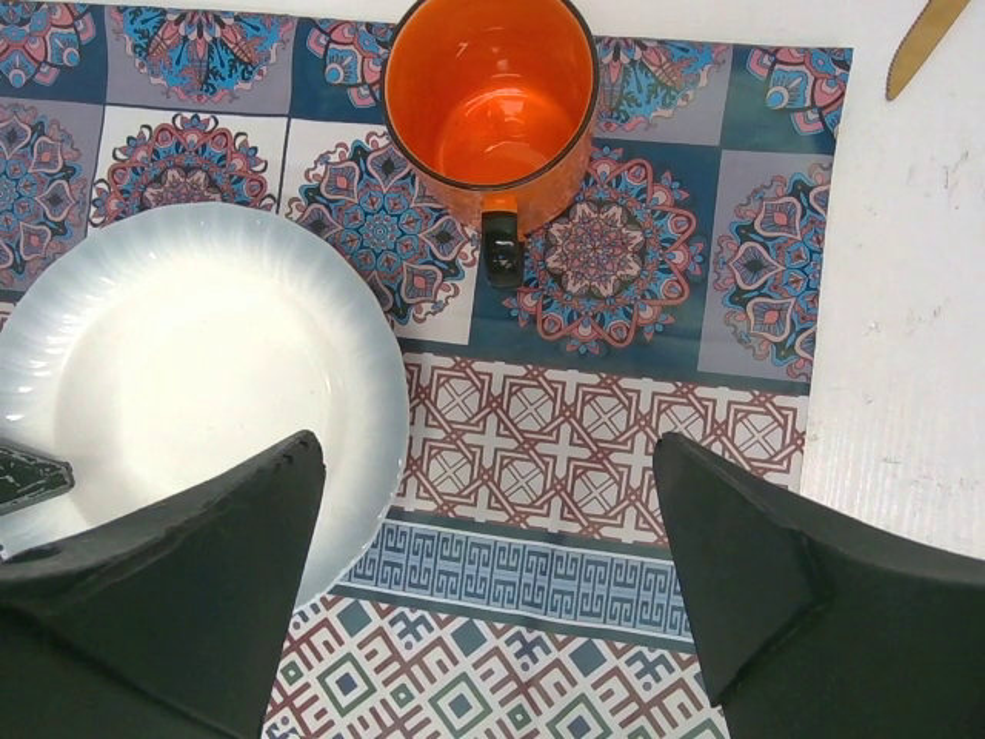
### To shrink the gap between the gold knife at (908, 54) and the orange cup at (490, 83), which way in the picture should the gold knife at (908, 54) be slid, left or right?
left

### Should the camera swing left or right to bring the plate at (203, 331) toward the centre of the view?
left

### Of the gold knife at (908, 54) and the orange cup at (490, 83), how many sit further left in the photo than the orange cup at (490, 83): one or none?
none

